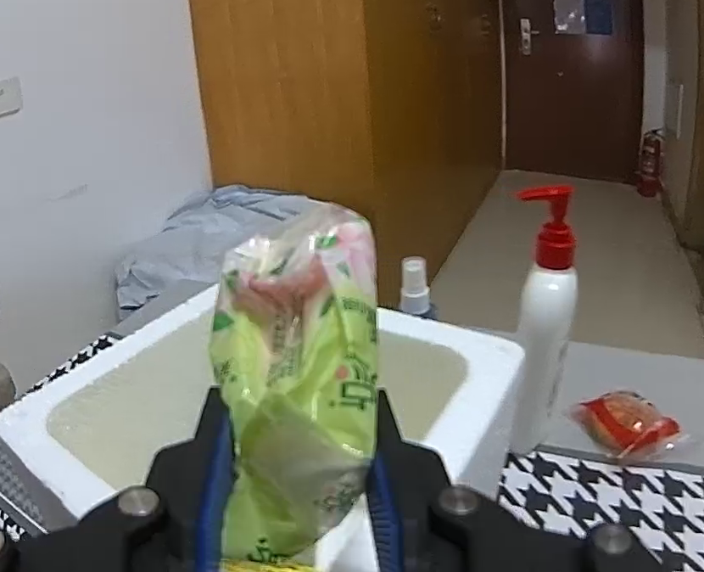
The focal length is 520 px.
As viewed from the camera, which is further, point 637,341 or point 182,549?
point 637,341

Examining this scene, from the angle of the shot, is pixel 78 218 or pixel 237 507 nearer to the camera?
pixel 237 507

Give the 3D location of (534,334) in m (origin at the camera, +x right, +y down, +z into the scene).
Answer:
(0.122, 0.033, 0.331)

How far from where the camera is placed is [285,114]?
1.485 m

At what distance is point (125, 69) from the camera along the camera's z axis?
1.261m

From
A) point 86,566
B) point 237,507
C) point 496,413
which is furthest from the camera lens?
point 496,413

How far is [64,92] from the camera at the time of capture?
3.599ft

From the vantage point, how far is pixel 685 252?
2.376 meters

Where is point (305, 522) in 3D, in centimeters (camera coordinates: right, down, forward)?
(-0.9, 5.1, 10.3)

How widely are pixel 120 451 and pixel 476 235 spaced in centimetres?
258.1

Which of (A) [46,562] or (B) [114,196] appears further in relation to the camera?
(B) [114,196]

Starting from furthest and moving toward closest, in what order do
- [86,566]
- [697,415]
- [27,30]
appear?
[27,30]
[697,415]
[86,566]

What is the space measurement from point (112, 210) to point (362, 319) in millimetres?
1394

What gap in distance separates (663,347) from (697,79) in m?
1.472

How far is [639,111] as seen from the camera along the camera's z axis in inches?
123.37

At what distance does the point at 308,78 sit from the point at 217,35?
1.130ft

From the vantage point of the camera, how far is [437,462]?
97 mm

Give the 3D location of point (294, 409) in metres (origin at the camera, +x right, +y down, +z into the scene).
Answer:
(-0.011, 0.025, 0.102)

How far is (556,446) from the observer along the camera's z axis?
0.379 metres

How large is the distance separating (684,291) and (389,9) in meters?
1.760

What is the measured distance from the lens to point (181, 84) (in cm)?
147.3

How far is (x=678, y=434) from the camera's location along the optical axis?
34.8cm

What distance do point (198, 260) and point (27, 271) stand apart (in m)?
0.450
